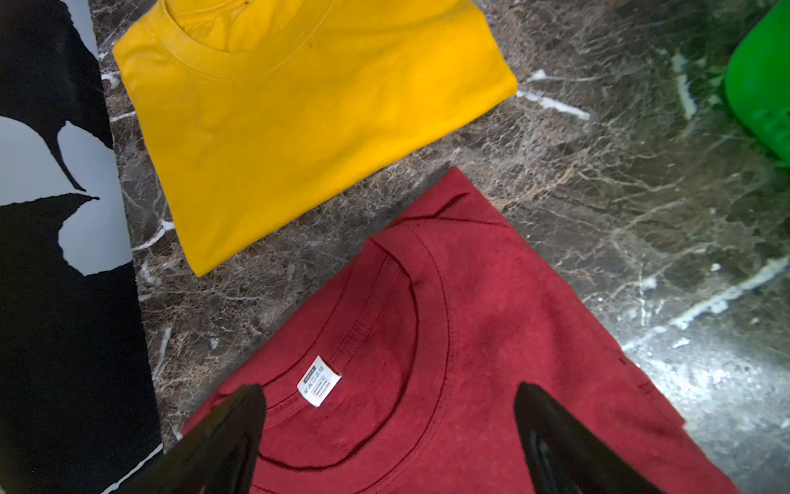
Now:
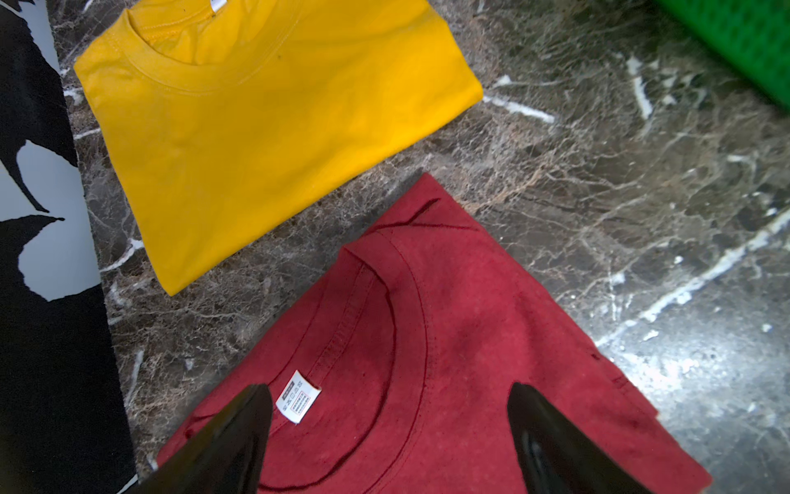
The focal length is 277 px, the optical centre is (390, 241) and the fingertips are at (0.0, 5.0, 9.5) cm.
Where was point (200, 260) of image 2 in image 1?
[227, 243]
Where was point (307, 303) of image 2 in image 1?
[331, 290]
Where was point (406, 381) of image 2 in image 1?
[427, 373]
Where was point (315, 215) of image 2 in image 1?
[340, 204]
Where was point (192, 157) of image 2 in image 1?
[223, 142]
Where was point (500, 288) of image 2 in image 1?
[526, 286]
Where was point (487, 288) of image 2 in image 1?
[513, 286]
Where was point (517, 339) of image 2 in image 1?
[542, 339]
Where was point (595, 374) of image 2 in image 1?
[621, 378]
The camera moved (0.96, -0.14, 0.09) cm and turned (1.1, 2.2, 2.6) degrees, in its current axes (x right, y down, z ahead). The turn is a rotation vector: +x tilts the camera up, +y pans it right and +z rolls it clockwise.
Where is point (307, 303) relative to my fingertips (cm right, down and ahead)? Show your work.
Match in image 1: (331, 290)
Lens distortion: small
Corrected for the turn = (331, 290) rotated by (-1.1, -2.2, -2.6) degrees = (322, 299)
Shift in x = 322 − 307 = 15 px
Pixels from centre = 322 − 390 = -68 px
Depth = (focal length × move right − pixels from centre × move ahead) ÷ shift = (277 × 0.96 − (-68) × 0.09) ÷ 15 = (265.92 − (-6.12)) ÷ 15 = 272.04 ÷ 15 = 18.1 cm
Right of the camera ≈ -5.4 cm
Down from the camera ≈ 3.8 cm
From the fingertips = (right, down, depth) − fingertips = (-5.4, 3.8, 18.1) − (0.0, 5.0, 9.5) = (-5.4, -1.2, 8.6) cm
Between the fingers? no
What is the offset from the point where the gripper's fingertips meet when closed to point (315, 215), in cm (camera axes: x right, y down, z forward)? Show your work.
Match in image 1: (340, 204)
Lens distortion: small
Corrected for the turn = (340, 204) rotated by (-1.1, -2.2, -2.6) degrees = (328, 212)
Shift in x = 328 − 315 = 13 px
Pixels from centre = 328 − 390 = -62 px
Depth = (focal length × move right − pixels from centre × move ahead) ÷ shift = (277 × 0.96 − (-62) × 0.09) ÷ 13 = (265.92 − (-5.58)) ÷ 13 = 271.5 ÷ 13 = 20.9 cm
Right of the camera ≈ -5.6 cm
Down from the camera ≈ -1.8 cm
From the fingertips = (right, down, depth) − fingertips = (-5.6, -1.8, 20.9) − (0.0, 5.0, 9.5) = (-5.6, -6.8, 11.4) cm
Between the fingers? no
